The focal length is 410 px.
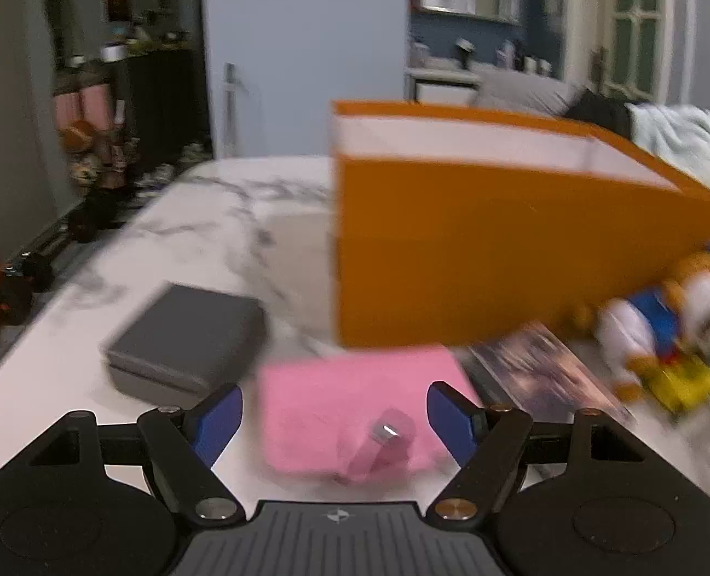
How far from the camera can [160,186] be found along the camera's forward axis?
257.7 cm

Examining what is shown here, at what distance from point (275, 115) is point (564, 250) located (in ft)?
5.930

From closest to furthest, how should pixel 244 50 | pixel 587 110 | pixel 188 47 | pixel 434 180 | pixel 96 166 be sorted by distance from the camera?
pixel 434 180 < pixel 587 110 < pixel 244 50 < pixel 96 166 < pixel 188 47

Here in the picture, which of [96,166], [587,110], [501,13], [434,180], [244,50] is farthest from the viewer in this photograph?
[96,166]

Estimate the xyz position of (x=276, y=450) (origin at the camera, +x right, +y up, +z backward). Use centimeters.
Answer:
(-3.2, -6.8, -16.0)

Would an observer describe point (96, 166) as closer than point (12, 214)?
No

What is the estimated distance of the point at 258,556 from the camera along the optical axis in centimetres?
4.8

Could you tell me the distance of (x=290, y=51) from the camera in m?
1.600

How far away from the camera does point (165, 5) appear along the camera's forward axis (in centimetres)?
285.9

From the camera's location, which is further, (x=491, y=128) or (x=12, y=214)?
(x=12, y=214)

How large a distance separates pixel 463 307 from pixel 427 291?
0.082 feet

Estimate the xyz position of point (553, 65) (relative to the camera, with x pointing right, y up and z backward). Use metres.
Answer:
(1.030, 1.143, -1.705)

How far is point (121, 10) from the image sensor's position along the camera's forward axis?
2269 millimetres

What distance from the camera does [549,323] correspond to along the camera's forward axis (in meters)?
0.242

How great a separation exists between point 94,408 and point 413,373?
18.2 cm

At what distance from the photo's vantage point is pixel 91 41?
6.674ft

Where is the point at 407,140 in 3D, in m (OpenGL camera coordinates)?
(0.051, 0.143, -0.379)

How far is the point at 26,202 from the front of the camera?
173.5 cm

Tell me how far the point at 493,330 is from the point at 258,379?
0.143 metres

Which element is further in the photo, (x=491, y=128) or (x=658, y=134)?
(x=658, y=134)

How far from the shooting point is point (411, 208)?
0.641 feet

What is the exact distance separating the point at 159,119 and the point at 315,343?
3.138m

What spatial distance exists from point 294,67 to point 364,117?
1.549 metres
